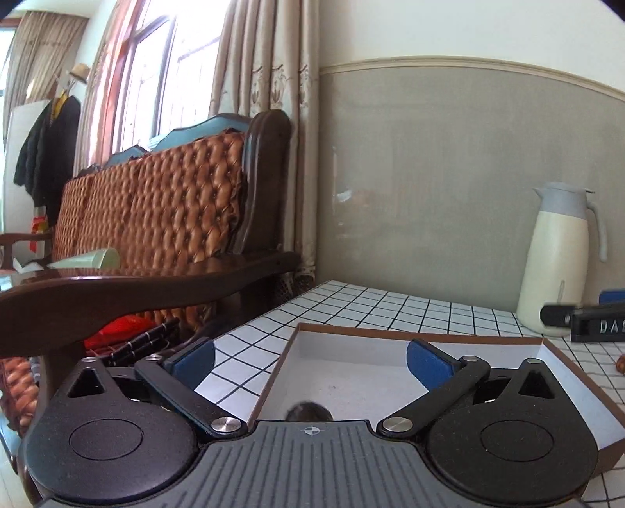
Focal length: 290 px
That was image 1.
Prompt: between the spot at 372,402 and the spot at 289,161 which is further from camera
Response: the spot at 289,161

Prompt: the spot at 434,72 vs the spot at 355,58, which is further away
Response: the spot at 355,58

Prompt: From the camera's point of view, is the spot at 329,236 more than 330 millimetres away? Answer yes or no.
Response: yes

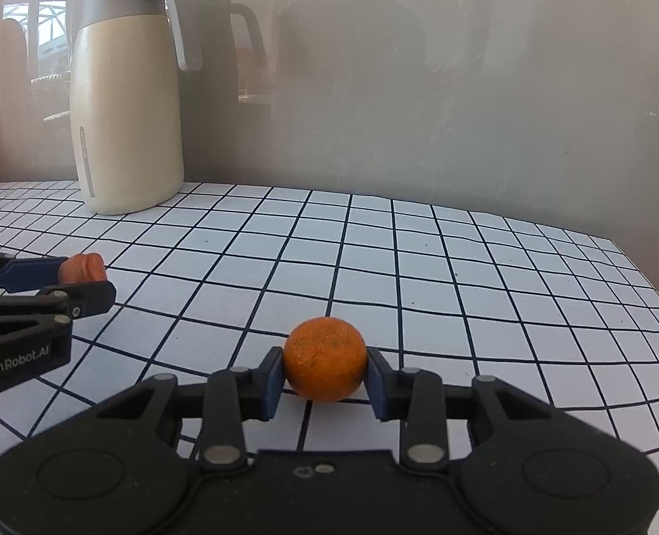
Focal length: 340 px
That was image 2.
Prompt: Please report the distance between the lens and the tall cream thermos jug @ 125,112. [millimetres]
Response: 277 millimetres

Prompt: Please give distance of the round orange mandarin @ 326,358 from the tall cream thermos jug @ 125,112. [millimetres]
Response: 316 millimetres

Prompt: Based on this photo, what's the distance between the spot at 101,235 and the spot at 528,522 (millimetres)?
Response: 372 millimetres

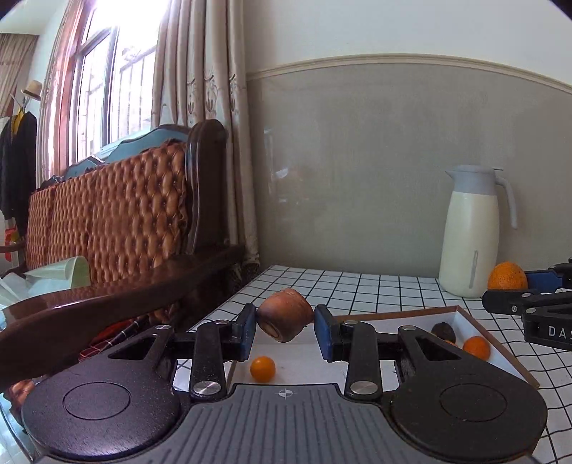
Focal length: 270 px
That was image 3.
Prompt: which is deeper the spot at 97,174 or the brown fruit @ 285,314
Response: the spot at 97,174

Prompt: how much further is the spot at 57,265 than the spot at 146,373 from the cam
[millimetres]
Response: 642 millimetres

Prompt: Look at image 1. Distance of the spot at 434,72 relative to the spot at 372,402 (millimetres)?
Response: 684 millimetres

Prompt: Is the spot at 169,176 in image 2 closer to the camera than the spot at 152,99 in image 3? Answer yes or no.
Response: yes

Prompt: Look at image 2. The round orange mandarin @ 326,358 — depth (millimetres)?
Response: 125 millimetres

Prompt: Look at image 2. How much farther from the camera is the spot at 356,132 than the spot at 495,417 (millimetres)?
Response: 324 millimetres

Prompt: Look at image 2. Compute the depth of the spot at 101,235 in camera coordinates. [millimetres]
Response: 293 millimetres

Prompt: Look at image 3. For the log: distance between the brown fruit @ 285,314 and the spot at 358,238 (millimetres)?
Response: 563 millimetres

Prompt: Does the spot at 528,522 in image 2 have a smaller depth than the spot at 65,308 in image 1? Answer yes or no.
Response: yes

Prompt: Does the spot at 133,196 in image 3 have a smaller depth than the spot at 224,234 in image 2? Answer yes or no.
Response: no

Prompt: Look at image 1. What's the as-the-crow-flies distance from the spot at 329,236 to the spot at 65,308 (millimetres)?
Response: 598 millimetres

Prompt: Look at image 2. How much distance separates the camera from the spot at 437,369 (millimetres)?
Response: 190 millimetres

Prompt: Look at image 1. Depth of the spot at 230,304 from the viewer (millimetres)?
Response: 567 millimetres

